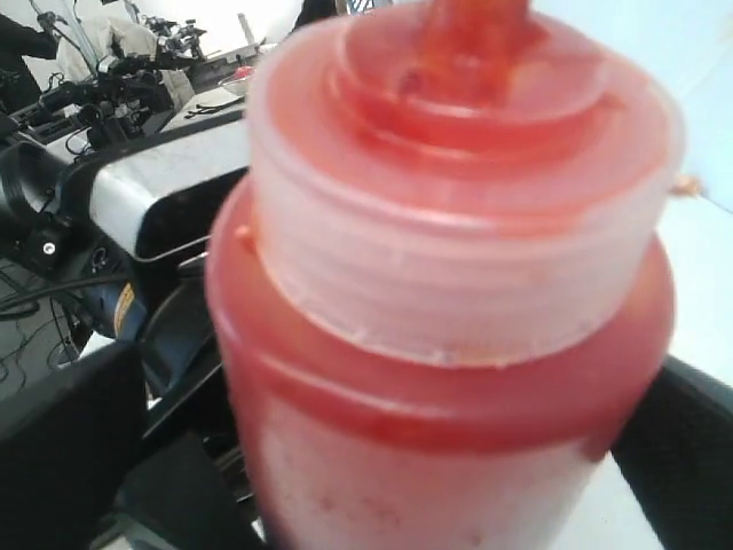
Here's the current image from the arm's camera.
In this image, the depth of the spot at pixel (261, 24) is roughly 382.9 cm.
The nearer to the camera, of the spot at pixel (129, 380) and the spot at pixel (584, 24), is the spot at pixel (129, 380).
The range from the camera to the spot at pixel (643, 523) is 31.3 cm.
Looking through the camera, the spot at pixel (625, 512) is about 32.1 cm away.
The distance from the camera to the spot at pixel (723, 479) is 8.5 cm.
